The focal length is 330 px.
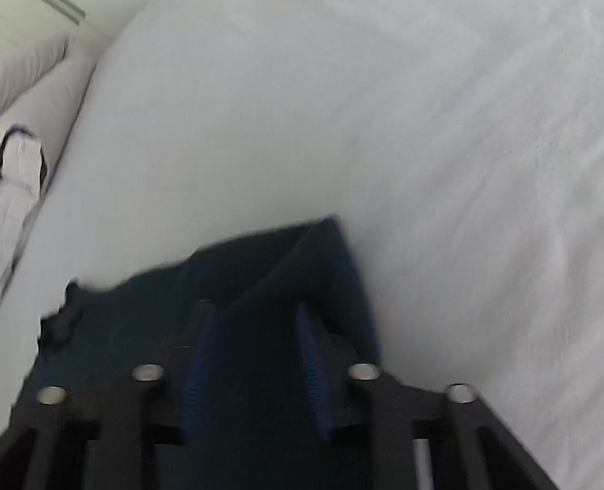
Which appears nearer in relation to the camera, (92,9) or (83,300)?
(83,300)

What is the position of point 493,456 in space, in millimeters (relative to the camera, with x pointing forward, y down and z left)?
(55, 49, -46)

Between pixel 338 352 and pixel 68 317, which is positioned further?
pixel 68 317

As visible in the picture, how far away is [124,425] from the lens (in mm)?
56

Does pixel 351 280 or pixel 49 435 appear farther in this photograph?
pixel 351 280

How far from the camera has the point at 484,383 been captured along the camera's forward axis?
98mm

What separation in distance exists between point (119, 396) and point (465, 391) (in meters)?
0.088

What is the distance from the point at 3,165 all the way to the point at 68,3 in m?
2.017

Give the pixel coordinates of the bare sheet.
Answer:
[425,98]

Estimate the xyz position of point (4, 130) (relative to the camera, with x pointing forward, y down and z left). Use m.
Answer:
(0.376, -0.202, 0.524)

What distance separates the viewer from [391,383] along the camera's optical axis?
7.8cm

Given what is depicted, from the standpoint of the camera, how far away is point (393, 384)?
0.256ft

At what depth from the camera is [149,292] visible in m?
0.202

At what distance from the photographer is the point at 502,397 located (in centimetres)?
9.2

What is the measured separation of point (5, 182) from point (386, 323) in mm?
680

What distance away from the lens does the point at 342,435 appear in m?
0.067

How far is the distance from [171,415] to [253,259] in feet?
0.363

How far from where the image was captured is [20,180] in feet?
1.419
